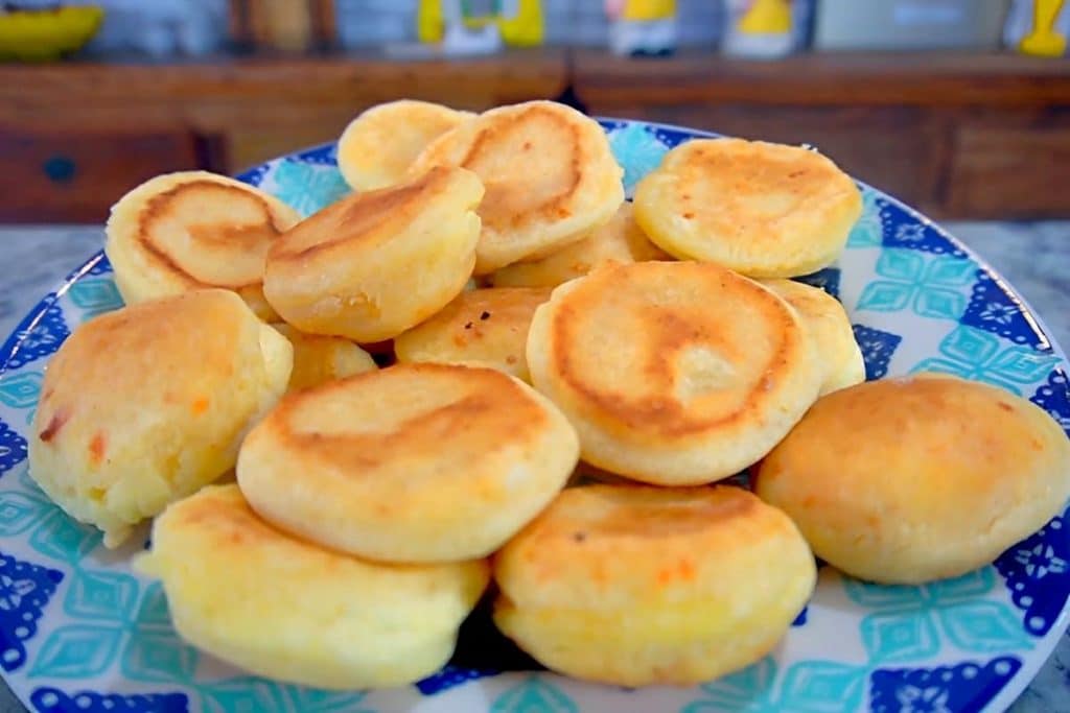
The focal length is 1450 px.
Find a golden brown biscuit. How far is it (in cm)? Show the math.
Location: (302, 597)
Endpoints: (138, 560), (456, 639)
Span in pixels = sqrt((456 - 138)**2 + (639 - 560)**2) = 328 px
Actual span ~ 6.1 cm
Distance = focal length * actual span / span in pixels = 1450 * 6.1 / 328 = 27.0 cm
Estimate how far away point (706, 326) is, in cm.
32.6
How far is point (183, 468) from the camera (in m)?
0.307
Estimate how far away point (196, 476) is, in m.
0.310
